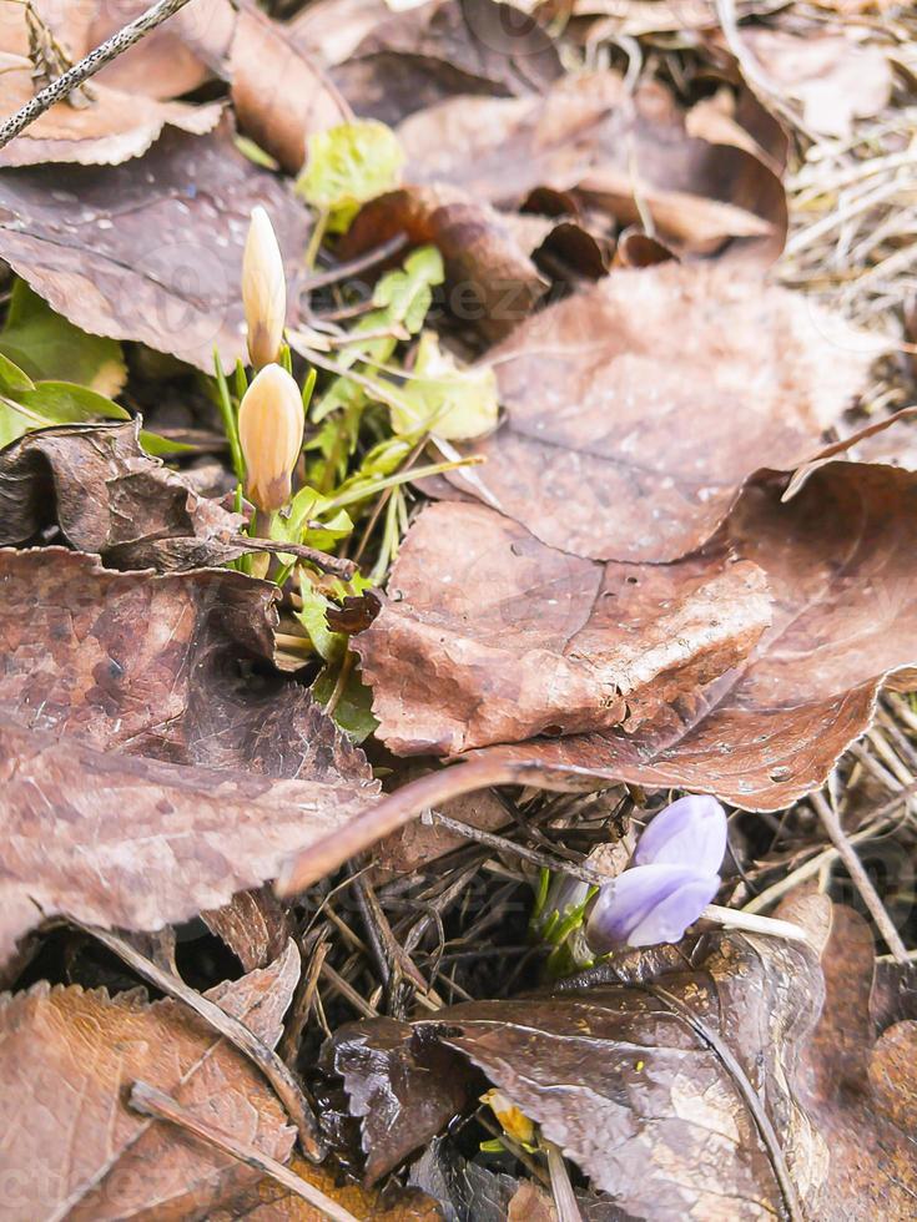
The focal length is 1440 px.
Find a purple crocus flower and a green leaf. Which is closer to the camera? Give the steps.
Purple crocus flower: at (663, 878), depth: about 21.7 cm
Green leaf: at (389, 312), depth: about 28.9 cm
Comparison: 21.7 < 28.9
Answer: purple crocus flower
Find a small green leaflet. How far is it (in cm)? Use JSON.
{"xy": [349, 168], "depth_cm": 29.3}
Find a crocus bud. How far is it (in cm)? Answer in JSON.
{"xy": [263, 291], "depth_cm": 23.3}
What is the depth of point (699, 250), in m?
0.333
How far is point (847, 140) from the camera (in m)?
0.375
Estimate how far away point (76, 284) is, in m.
0.242
